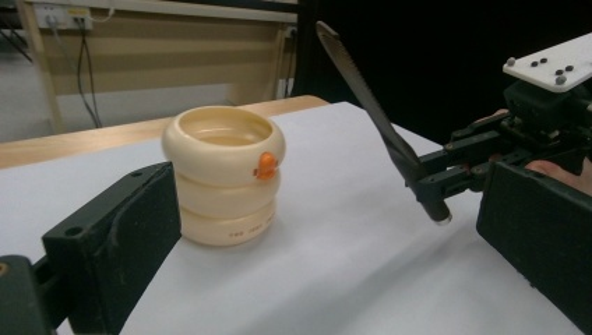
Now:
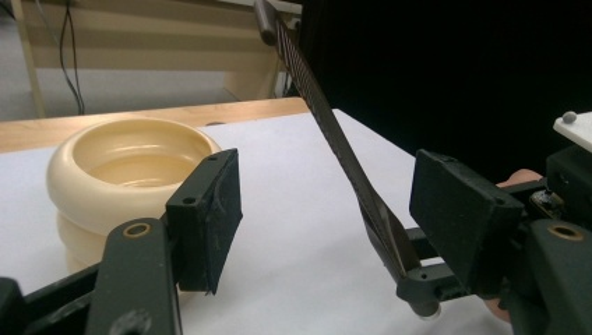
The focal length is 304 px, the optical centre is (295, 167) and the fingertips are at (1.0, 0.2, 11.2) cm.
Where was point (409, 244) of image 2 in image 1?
[420, 165]
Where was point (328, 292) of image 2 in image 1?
[362, 224]
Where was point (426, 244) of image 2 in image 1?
[432, 163]
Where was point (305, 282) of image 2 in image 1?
[342, 220]
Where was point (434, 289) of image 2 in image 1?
[441, 188]
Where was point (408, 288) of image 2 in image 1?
[421, 191]
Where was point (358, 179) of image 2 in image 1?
[382, 124]
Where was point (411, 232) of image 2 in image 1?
[421, 158]
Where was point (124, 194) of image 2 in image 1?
[226, 151]
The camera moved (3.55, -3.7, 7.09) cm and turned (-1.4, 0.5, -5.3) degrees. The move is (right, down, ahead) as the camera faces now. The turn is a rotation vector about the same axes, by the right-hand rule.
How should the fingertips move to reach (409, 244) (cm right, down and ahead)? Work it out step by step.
Match in image 1: (420, 165)
Lens distortion: small
With the camera's turn undone = (420, 165) rotated by (1.4, -0.5, 5.3) degrees = (417, 169)
Disparity in y = 169 - 244 = -75 px
Pixels from centre = 169 - 167 = 2 px
Depth = (focal length * move down - pixels from centre * move ahead) / disparity = (304 * (-3.7) - 2 * 7.09) / (-75) = (-1124.8 - 14.18) / (-75) = -1138.98 / (-75) = 15.2 cm
Right of the camera = (x - centre x) * depth / focal length = (409 - 295) * 15.2 / 304 = 5.7 cm
Down from the camera = (y - centre y) * depth / focal length = (244 - 167) * 15.2 / 304 = 3.8 cm
Offset = (right, down, depth) - fingertips = (5.7, 3.8, 15.2) - (1.0, 0.2, 11.2) = (4.7, 3.6, 4.0) cm
Between the fingers? no
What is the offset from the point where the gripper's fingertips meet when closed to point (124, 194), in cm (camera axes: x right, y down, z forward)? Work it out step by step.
Match in image 1: (226, 151)
Lens distortion: small
With the camera's turn undone = (226, 151) rotated by (1.4, -0.5, 5.3) degrees = (225, 137)
Disparity in x = 225 - 124 = 101 px
Pixels from centre = 225 - 295 = -70 px
Depth = (focal length * move right - pixels from centre * move ahead) / disparity = (304 * 3.55 - (-70) * 7.09) / 101 = (1079.2 - (-496.3)) / 101 = 1575.5 / 101 = 15.6 cm
Right of the camera = (x - centre x) * depth / focal length = (124 - 295) * 15.6 / 304 = -8.8 cm
Down from the camera = (y - centre y) * depth / focal length = (194 - 167) * 15.6 / 304 = 1.4 cm
Offset = (right, down, depth) - fingertips = (-8.8, 1.4, 15.6) - (1.0, 0.2, 11.2) = (-9.8, 1.2, 4.4) cm
Between the fingers? no
